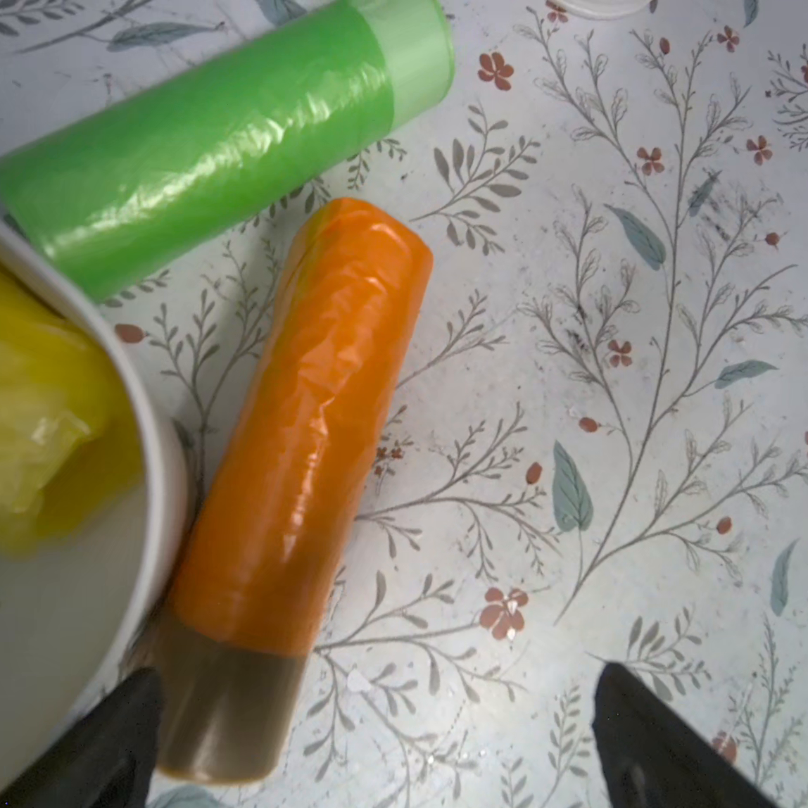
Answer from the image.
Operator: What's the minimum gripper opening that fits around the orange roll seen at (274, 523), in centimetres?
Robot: 3.9 cm
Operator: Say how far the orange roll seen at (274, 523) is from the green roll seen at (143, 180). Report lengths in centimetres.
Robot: 9.6 cm
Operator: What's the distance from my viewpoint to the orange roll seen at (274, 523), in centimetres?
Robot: 12.0 cm
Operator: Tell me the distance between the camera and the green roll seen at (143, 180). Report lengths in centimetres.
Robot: 13.1 cm
